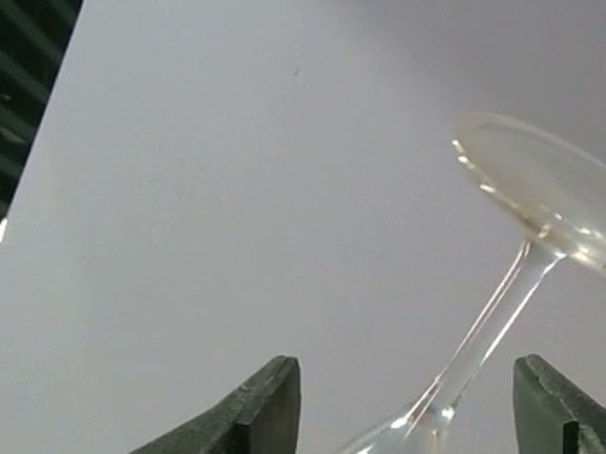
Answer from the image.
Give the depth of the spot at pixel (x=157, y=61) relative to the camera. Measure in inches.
27.9 inches

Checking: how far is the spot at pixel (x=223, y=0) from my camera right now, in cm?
70.4 centimeters

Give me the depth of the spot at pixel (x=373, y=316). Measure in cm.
64.6 centimeters

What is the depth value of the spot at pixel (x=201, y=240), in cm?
68.3 centimeters

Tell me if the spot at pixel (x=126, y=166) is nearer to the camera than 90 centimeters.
yes

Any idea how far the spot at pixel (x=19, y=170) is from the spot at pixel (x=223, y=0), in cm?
232.3 centimeters

